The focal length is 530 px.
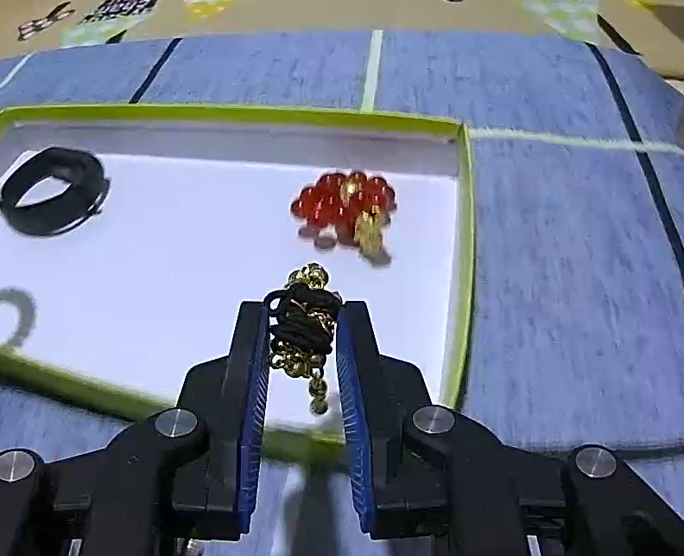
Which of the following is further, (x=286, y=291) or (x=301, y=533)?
(x=301, y=533)

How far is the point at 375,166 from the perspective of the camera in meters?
0.26

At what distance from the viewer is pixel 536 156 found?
0.836 feet

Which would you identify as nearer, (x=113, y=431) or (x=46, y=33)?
(x=113, y=431)

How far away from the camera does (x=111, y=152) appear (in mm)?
280

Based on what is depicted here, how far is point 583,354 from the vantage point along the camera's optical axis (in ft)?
0.61

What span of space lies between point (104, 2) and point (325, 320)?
2.289 feet

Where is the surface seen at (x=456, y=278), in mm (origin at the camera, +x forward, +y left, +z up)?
(210, -46, -1)

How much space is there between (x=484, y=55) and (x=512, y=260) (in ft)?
0.56

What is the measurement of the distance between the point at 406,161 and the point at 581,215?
8.8 centimetres

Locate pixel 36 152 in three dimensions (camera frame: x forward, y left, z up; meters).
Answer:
(0.292, 0.194, 0.074)

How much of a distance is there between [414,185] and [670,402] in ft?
0.50

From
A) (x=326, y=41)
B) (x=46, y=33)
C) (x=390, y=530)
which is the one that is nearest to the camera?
(x=390, y=530)

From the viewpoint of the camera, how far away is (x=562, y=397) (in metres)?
0.18

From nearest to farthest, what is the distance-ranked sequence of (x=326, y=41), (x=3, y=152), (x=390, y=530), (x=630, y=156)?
1. (x=390, y=530)
2. (x=630, y=156)
3. (x=3, y=152)
4. (x=326, y=41)

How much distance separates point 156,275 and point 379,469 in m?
0.18

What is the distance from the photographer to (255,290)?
0.714 ft

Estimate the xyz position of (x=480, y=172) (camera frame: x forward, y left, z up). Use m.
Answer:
(0.250, -0.068, 0.050)

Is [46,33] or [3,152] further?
[46,33]

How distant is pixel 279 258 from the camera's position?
0.744 feet

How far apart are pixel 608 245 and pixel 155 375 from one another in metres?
0.20

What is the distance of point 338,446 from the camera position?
0.15 metres

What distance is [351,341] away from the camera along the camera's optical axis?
10.5 cm
